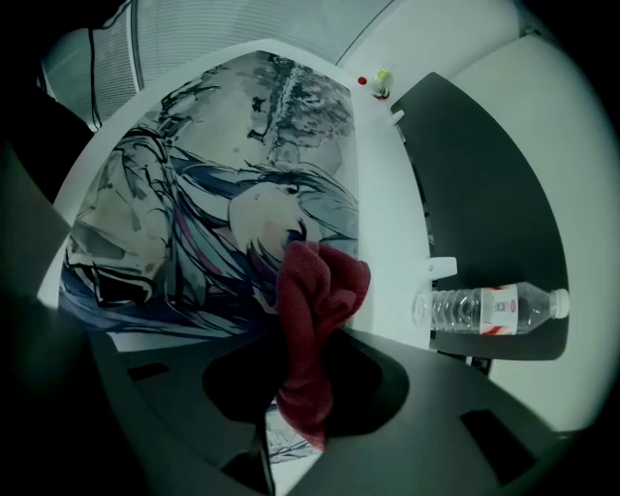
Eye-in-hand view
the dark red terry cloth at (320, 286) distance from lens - 3.5 in
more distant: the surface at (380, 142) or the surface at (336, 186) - The surface at (380, 142)
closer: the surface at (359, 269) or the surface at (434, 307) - The surface at (359, 269)
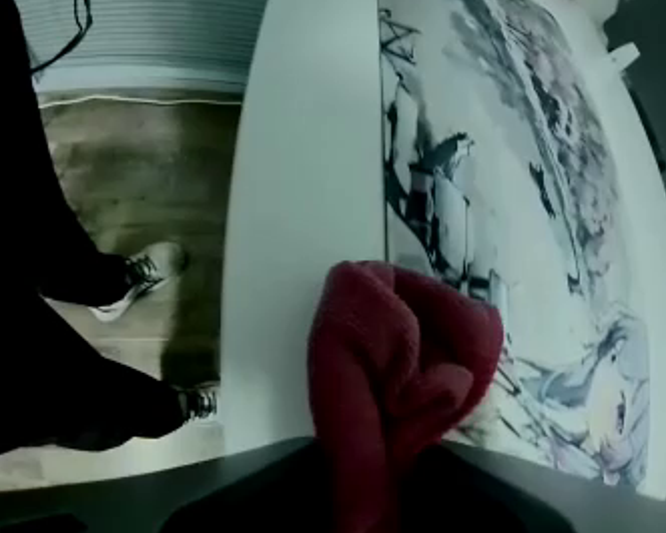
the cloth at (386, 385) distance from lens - 3.4 in
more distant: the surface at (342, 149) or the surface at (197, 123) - The surface at (197, 123)
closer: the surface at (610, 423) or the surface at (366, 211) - The surface at (366, 211)
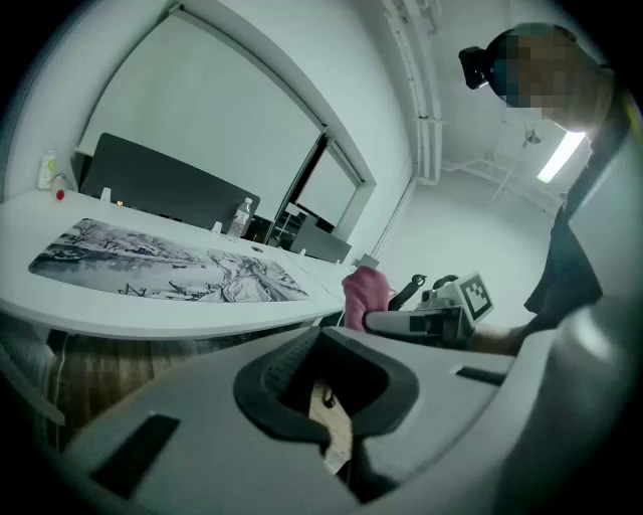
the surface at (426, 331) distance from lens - 5.8 in
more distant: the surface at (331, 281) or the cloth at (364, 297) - The surface at (331, 281)
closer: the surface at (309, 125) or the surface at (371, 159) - The surface at (309, 125)
